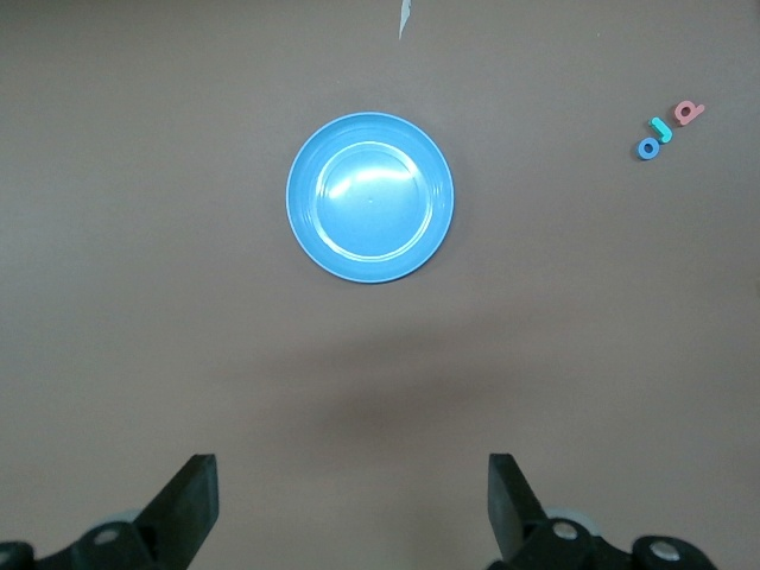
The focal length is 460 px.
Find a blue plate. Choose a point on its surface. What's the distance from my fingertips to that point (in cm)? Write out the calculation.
Where the fingertips would meet: pixel (354, 464), depth ≈ 16.4 cm
Blue plate: pixel (371, 184), depth ≈ 55.5 cm
Forward = object depth - fingertip depth = 55.5 - 16.4 = 39.1 cm
Right of the fingertips ≈ -0.5 cm
Down from the fingertips ≈ -18.9 cm
Straight-line distance = sqrt(forward^2 + right^2 + down^2) = sqrt(39.1^2 + (-0.5)^2 + (-18.9)^2) = 43.4 cm
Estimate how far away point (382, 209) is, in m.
0.558
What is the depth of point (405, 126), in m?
0.534
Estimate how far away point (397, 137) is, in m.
0.542
